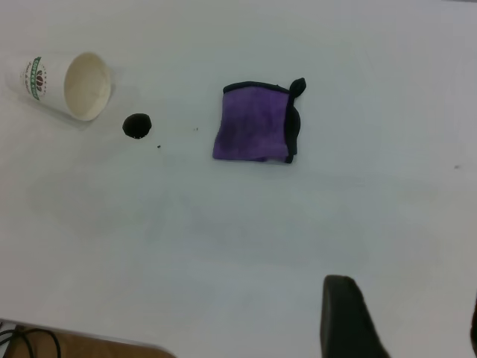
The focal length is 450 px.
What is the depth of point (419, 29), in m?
0.678
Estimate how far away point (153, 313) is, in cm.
47.9
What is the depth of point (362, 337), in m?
0.090
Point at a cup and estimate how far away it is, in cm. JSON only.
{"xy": [71, 85], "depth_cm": 59.4}
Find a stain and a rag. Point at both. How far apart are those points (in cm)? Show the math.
Stain: at (138, 124), depth ≈ 61.2 cm
Rag: at (253, 123), depth ≈ 58.5 cm
Gap in the image plane ≈ 15.5 cm
Depth gap = 61.2 − 58.5 = 2.7 cm
Straight-line distance = √(gap in the image plane² + depth gap²) = √(15.5² + 2.7²) = 15.7 cm
